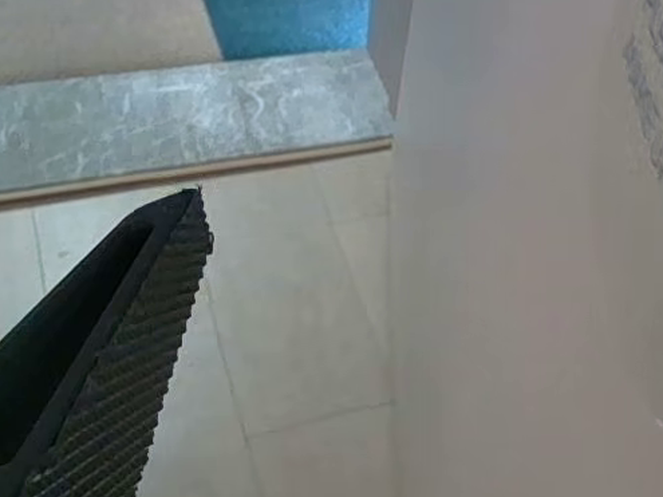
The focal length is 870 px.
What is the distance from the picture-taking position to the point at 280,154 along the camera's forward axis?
1334 millimetres

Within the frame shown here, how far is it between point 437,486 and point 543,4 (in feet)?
1.35

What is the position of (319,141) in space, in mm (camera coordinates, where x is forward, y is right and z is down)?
(1352, -16, -164)

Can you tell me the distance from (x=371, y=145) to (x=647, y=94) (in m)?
1.23

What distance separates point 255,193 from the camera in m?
1.30

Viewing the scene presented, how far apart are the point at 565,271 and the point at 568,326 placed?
0.03 m

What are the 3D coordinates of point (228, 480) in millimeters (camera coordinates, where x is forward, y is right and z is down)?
(1028, -118, 269)

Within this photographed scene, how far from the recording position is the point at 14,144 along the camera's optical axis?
132.4cm

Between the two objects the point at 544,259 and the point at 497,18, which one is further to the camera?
the point at 497,18

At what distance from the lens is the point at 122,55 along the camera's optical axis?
1464 mm

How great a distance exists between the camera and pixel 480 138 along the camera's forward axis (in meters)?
0.58

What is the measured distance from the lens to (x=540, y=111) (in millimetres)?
416

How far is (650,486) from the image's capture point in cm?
25.4

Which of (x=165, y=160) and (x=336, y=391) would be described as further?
(x=165, y=160)

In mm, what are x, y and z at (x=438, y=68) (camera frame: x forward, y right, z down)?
(825, 102, -171)

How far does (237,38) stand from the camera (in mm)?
1510

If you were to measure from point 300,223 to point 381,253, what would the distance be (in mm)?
126

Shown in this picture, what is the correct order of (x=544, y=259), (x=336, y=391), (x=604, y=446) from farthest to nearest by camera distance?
1. (x=336, y=391)
2. (x=544, y=259)
3. (x=604, y=446)

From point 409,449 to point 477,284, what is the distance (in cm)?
37.7

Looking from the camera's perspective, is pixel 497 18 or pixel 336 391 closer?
pixel 497 18

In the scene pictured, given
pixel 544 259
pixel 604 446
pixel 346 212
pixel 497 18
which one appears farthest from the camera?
pixel 346 212

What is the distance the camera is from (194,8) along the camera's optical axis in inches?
60.98

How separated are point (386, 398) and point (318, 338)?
0.410 ft
